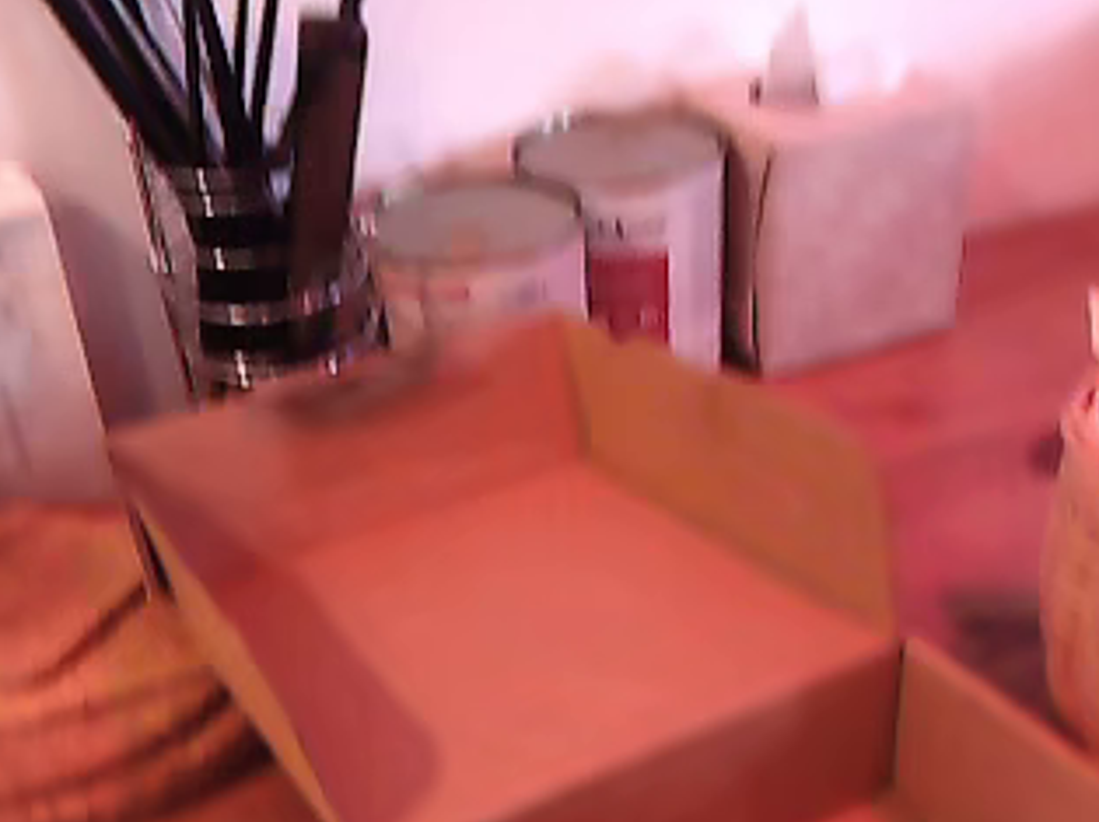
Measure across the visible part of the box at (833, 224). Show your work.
Physical size ≈ 12.4 cm
Endpoints: (831, 108), (836, 360)
Size in the image = √((836 − 831)² + (360 − 108)²) = 252 px
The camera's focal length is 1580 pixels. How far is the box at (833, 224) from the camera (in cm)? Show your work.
Depth = focal length × physical size ÷ size in the image = 1580 × 12.4 ÷ 252 = 77.7 cm
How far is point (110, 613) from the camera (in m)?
0.59
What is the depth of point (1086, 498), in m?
0.47
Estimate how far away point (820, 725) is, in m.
0.50
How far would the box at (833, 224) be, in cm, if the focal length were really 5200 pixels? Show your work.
Depth = focal length × physical size ÷ size in the image = 5200 × 12.4 ÷ 252 = 255.9 cm
